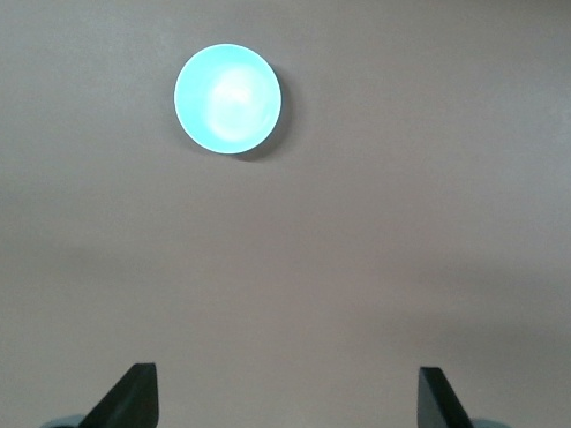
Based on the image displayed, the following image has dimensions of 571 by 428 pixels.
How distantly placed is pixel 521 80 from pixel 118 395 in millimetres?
539

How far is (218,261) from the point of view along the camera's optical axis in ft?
1.899

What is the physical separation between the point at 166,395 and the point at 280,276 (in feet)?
0.753

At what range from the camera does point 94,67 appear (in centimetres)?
56.0

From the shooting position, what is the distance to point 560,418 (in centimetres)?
55.7

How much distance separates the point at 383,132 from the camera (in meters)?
0.532

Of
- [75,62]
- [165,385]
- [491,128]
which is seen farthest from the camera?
[165,385]

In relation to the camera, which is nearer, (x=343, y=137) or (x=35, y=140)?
(x=343, y=137)

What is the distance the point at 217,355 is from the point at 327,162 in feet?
0.960

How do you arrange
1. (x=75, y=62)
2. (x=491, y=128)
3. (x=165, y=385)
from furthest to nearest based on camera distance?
(x=165, y=385), (x=75, y=62), (x=491, y=128)

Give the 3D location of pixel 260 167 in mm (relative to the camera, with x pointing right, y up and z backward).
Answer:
(-30, 57, -556)

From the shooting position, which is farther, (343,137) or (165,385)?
(165,385)

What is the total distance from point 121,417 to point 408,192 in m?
0.465

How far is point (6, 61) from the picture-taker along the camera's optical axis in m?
0.572

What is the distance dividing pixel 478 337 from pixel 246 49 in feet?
1.478

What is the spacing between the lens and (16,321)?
24.46 inches

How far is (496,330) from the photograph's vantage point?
1.806ft

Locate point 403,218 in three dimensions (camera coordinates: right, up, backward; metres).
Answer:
(0.146, -0.006, -0.544)

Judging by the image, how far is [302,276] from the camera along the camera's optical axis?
0.569m

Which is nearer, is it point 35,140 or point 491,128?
point 491,128

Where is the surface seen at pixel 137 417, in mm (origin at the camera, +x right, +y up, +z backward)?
(-44, -61, -137)

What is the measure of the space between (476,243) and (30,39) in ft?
1.974

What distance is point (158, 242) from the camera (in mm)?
584
